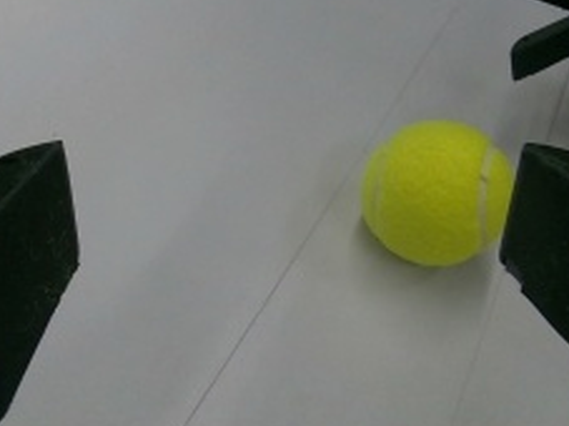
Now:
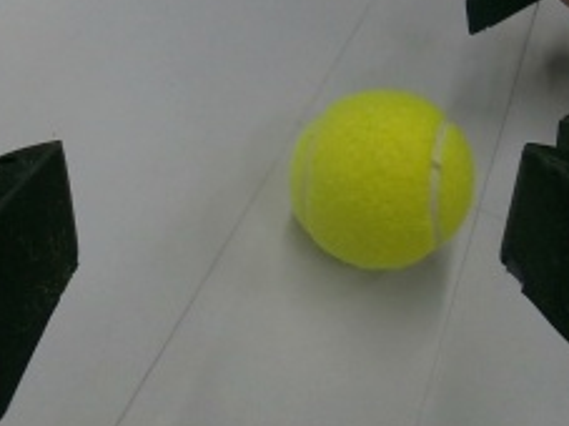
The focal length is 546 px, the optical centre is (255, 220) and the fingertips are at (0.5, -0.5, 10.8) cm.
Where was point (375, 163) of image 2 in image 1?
[436, 175]
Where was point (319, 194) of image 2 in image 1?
[388, 199]
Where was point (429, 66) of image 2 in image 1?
[478, 107]
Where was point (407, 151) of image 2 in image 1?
[461, 166]
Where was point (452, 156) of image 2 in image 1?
[497, 172]
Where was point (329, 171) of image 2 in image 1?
[397, 180]
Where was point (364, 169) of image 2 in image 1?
[426, 179]
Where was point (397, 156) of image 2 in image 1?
[453, 170]
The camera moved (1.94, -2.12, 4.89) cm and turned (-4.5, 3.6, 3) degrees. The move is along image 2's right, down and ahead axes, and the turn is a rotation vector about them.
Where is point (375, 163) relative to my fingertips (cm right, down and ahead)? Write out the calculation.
In image 1: (436, 175)
Lens distortion: small
With the camera's turn undone = (436, 175) rotated by (4.5, -3.6, -3) degrees = (397, 124)
Shift in y = 124 - 163 = -39 px
Pixels from centre = 124 - 220 = -96 px
Depth = (focal length · move down - pixels from centre · move ahead) / shift = (546 · (-2.12) - (-96) · 4.89) / (-39) = (-1157.52 - (-469.44)) / (-39) = -688.08 / (-39) = 17.6 cm
Right of the camera = (x - centre x) · depth / focal length = (375 - 255) · 17.6 / 546 = 3.9 cm
Down from the camera = (y - centre y) · depth / focal length = (163 - 220) · 17.6 / 546 = -1.8 cm
From the fingertips = (right, down, depth) - fingertips = (3.9, -1.8, 17.6) - (0.5, -0.5, 10.8) = (3.4, -1.3, 6.8) cm
Between the fingers? no
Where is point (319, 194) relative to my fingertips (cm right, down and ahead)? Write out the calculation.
In image 1: (388, 199)
Lens distortion: small
With the camera's turn undone = (388, 199) rotated by (4.5, -3.6, -3) degrees = (351, 150)
Shift in y = 150 - 194 = -44 px
Pixels from centre = 150 - 220 = -70 px
Depth = (focal length · move down - pixels from centre · move ahead) / shift = (546 · (-2.12) - (-70) · 4.89) / (-44) = (-1157.52 - (-342.3)) / (-44) = -815.22 / (-44) = 18.5 cm
Right of the camera = (x - centre x) · depth / focal length = (319 - 255) · 18.5 / 546 = 2.2 cm
Down from the camera = (y - centre y) · depth / focal length = (194 - 220) · 18.5 / 546 = -0.9 cm
From the fingertips = (right, down, depth) - fingertips = (2.2, -0.9, 18.5) - (0.5, -0.5, 10.8) = (1.7, -0.4, 7.7) cm
Between the fingers? no
